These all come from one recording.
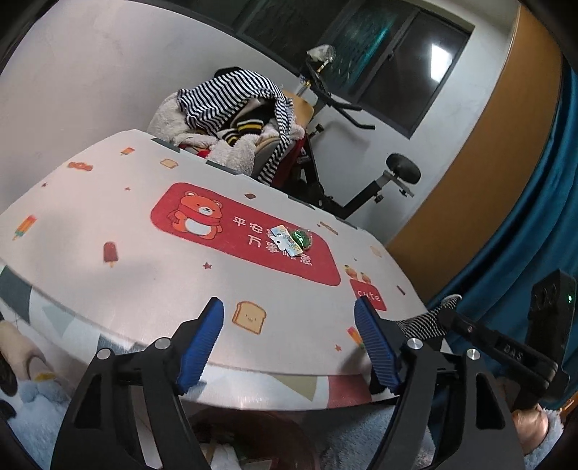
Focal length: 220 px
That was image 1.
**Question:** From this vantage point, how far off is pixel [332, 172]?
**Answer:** 56.8 inches.

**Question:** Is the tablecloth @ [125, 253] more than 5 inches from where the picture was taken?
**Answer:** Yes.

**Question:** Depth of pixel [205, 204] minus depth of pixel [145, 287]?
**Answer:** 7.4 inches.

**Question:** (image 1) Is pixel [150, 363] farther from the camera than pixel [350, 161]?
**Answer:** No.

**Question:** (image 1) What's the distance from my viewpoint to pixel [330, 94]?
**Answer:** 44.7 inches.

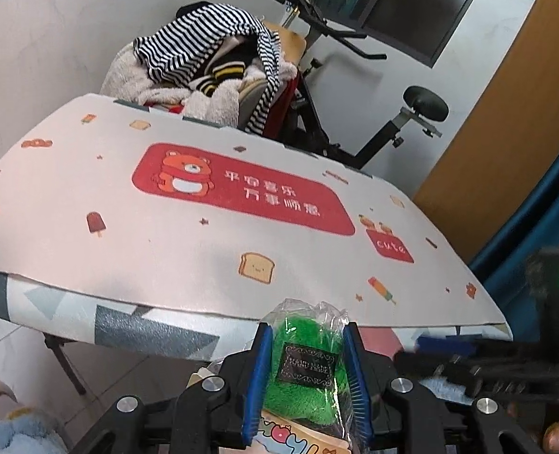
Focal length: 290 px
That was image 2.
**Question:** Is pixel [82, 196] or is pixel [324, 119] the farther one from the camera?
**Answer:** Pixel [324, 119].

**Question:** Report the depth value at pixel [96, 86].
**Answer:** 34.1 inches.

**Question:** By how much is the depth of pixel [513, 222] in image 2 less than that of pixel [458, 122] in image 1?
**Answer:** 10.2 inches.

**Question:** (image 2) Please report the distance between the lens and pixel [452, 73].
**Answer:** 42.5 inches.

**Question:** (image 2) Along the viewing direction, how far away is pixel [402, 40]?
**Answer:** 48.9 inches.

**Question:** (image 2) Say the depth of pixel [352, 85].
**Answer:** 54.2 inches.

